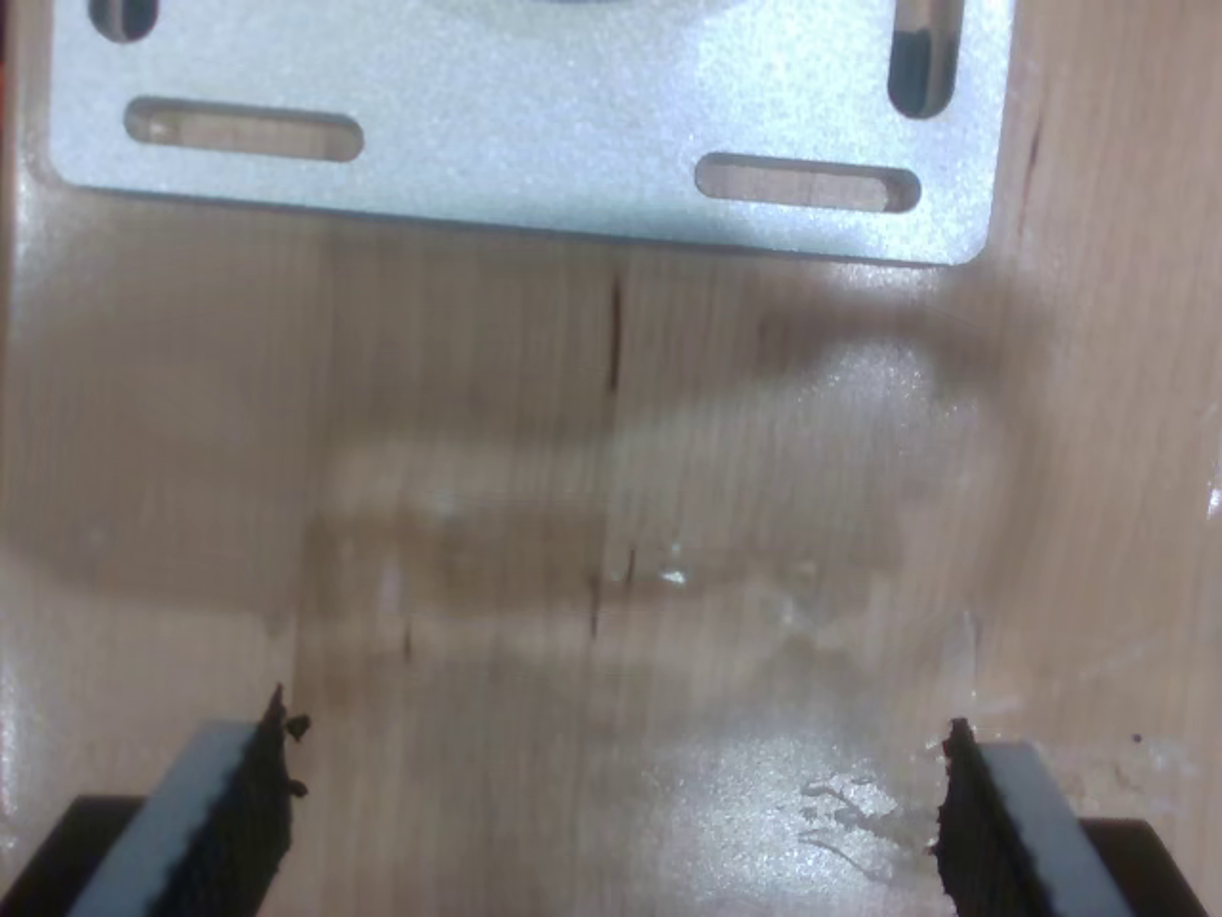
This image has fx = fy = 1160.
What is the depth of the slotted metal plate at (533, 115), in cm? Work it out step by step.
Physical span ≈ 13.5 cm
Edge pixels: (41, 132), (999, 132)
Span in the image = 999 − 41 = 958 px
Depth = focal length × physical span / span in the image = 1160 × 13.5 / 958 = 16.3 cm
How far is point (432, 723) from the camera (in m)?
0.182
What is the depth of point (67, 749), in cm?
18.0
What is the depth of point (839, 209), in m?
0.169
